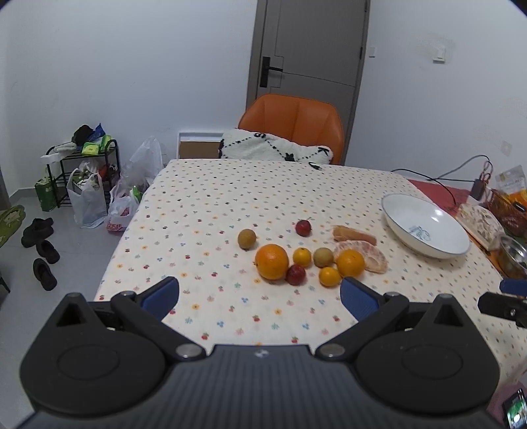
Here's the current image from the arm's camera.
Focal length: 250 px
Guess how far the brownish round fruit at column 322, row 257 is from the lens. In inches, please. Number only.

12.4

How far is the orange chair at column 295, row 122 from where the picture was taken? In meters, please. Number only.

1.071

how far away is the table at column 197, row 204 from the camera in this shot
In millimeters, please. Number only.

430

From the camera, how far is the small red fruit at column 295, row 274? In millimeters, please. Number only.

286

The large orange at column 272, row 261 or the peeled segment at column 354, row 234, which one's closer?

large orange

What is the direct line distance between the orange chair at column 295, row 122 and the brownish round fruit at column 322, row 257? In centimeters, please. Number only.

91.3

